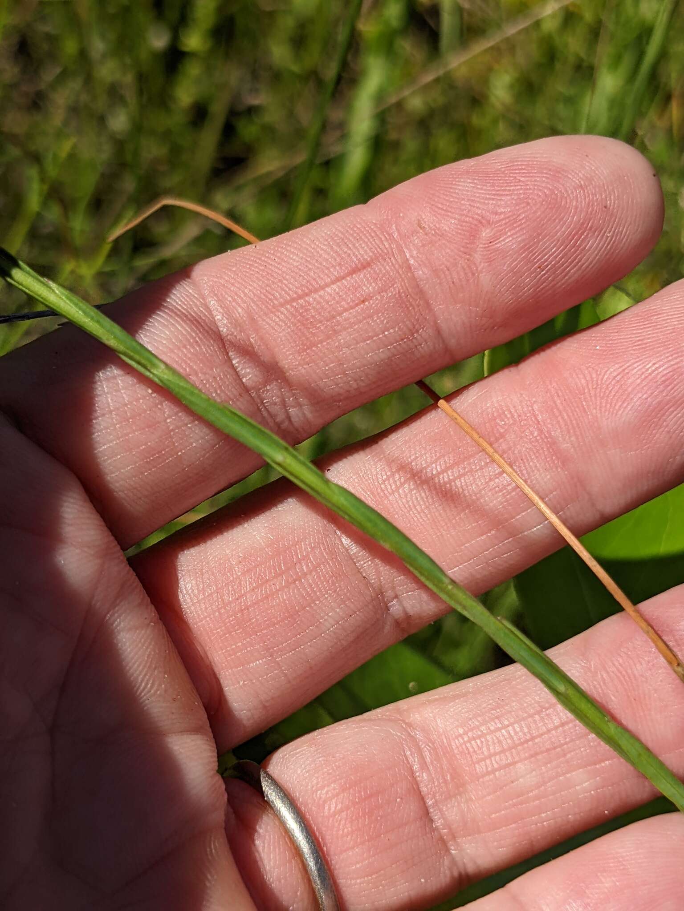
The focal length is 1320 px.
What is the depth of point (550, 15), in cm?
19.0
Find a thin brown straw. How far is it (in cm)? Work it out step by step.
Position in the image: (183, 205)
Endpoints: (110, 234), (258, 239)
Span in pixels = √((258 - 110)² + (239 - 234)²) = 148 px
Real span ≈ 1.7 cm
Depth = focal length × real span / span in pixels = 1320 × 1.7 / 148 = 15.2 cm
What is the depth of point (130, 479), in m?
0.141
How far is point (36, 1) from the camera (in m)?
0.189
